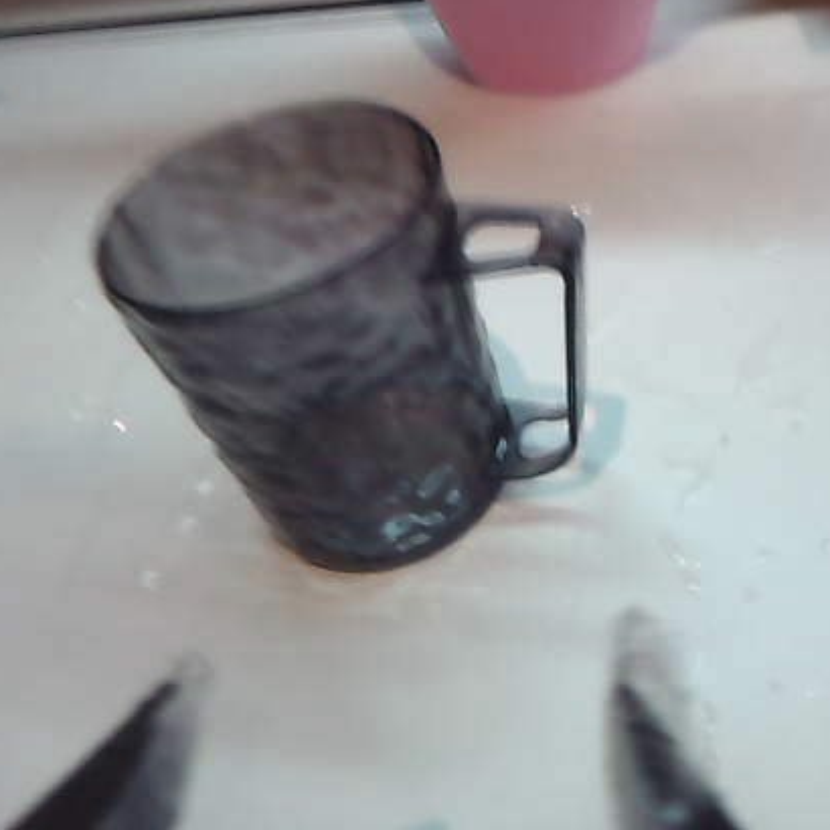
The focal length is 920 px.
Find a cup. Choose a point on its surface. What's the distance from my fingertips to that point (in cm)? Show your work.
Where the fingertips would meet: at (399, 699), depth ≈ 9.6 cm
Cup: at (296, 379), depth ≈ 18.6 cm
Forward = object depth - fingertip depth = 18.6 - 9.6 = 9.0 cm
Right of the fingertips ≈ -2.9 cm
Down from the fingertips ≈ -2.9 cm
Straight-line distance = √(forward² + right² + down²) = √(9.0² + (-2.9)² + (-2.9)²) = 9.9 cm
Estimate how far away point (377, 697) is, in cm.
21.7
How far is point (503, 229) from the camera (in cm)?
34.0
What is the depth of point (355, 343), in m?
0.185
